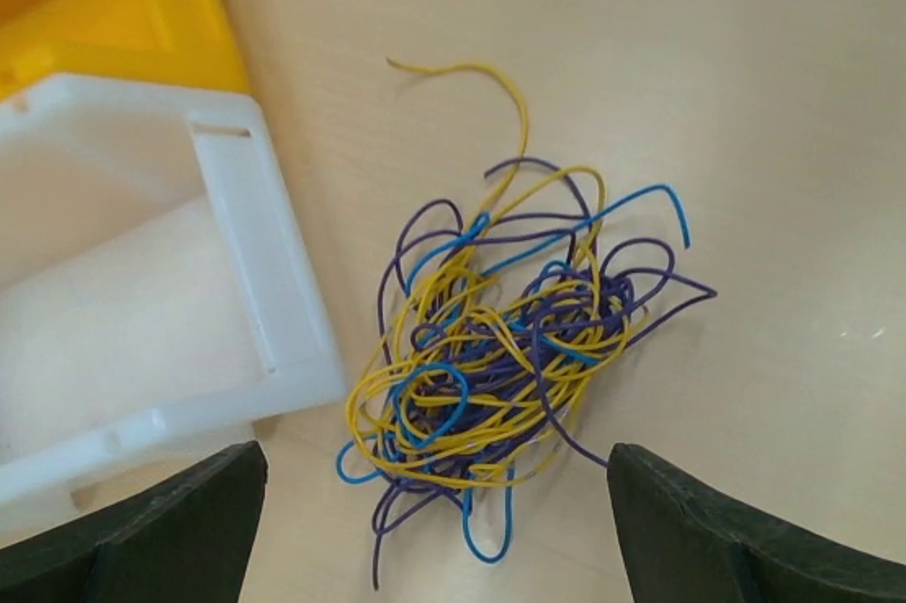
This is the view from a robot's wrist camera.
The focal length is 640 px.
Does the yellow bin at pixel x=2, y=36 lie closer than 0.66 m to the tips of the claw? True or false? True
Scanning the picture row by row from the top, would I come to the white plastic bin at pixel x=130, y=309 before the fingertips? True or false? True
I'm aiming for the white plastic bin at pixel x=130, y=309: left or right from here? Left
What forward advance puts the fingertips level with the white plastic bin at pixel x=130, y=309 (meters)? 0.11 m
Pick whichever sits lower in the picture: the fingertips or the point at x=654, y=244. The fingertips
